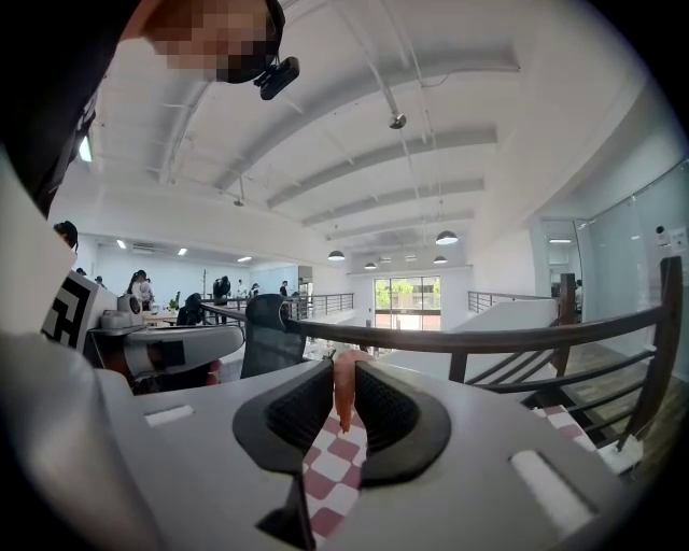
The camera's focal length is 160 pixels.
Next: the pink shrimp at pixel (345,389) or the spot at pixel (346,202), which is closer to the camera?
=> The pink shrimp at pixel (345,389)
If I'm looking through this camera, how far away is the spot at pixel (416,209)? I need it in metres.
=> 4.3 metres
Report the depth value at the spot at pixel (487,197). I need it in metres.
=> 2.9 metres
The spot at pixel (396,249) or the spot at pixel (431,171): which one is nearer the camera?
=> The spot at pixel (431,171)
